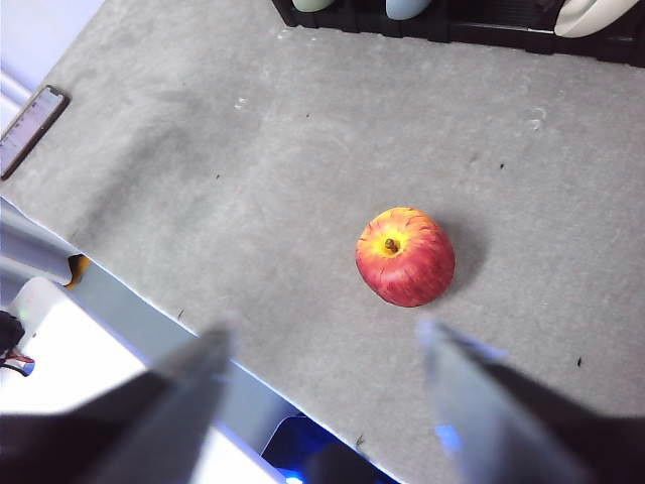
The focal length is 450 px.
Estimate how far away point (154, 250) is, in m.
0.508
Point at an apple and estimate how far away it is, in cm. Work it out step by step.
Pixel: (404, 249)
Edge pixels: (370, 222), (441, 293)
Size in pixels = sqrt((441 - 370)^2 + (293 - 222)^2) = 100 px
Actual size ≈ 7.4 cm
Depth = focal length * actual size / size in pixels = 450 * 7.4 / 100 = 33.3 cm
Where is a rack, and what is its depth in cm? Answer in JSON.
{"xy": [520, 24], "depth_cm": 41.0}
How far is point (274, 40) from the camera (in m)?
0.577
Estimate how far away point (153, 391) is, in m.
0.086
